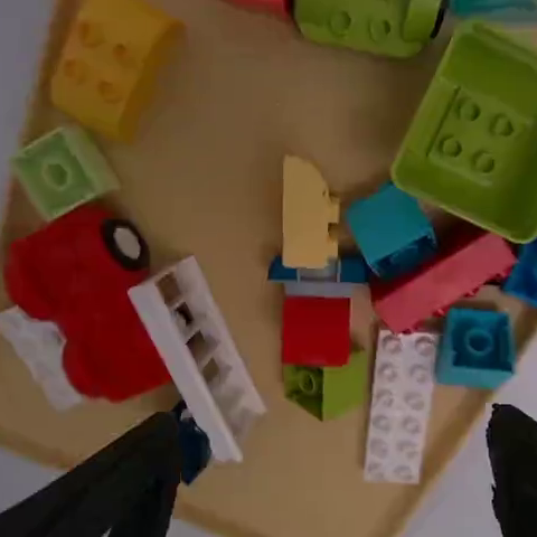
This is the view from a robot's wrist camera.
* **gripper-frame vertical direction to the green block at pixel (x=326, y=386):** down
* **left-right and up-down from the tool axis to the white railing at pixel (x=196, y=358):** 6.7 cm left, 5.8 cm down
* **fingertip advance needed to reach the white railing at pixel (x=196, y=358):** 10.1 cm
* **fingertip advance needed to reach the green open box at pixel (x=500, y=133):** 11.8 cm
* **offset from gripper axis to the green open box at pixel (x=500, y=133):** 6.9 cm right, 4.5 cm up
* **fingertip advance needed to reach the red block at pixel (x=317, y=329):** 11.1 cm
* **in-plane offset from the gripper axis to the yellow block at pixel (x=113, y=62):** 9.7 cm left, 7.2 cm up
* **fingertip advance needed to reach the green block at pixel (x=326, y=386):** 10.2 cm
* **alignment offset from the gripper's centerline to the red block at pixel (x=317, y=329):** 0.9 cm left, 4.7 cm down
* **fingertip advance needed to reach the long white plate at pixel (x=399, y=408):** 11.3 cm
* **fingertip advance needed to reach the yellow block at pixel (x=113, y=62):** 14.0 cm
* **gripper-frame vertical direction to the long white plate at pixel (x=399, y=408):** down
